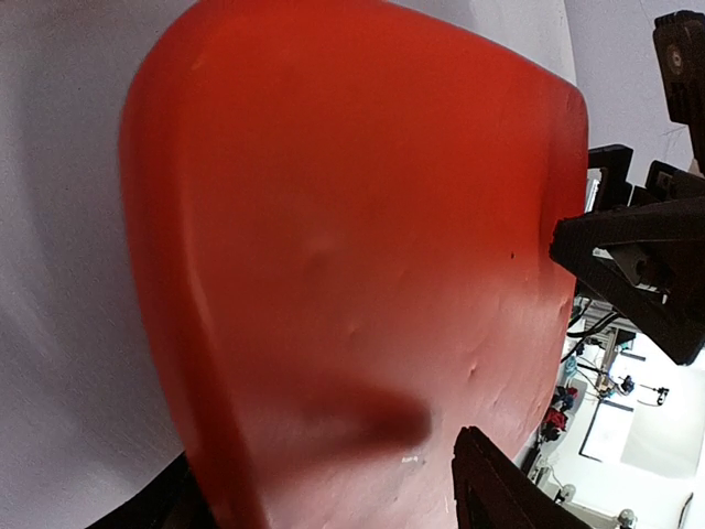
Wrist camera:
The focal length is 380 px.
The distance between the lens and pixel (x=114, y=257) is 83 mm.
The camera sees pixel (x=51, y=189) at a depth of 68 mm.
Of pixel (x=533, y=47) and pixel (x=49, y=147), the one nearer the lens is pixel (x=49, y=147).
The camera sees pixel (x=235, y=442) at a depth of 63 mm.
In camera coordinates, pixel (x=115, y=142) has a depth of 77 mm.
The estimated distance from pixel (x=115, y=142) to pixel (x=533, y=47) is 345 mm.
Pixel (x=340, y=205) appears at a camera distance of 68 mm.
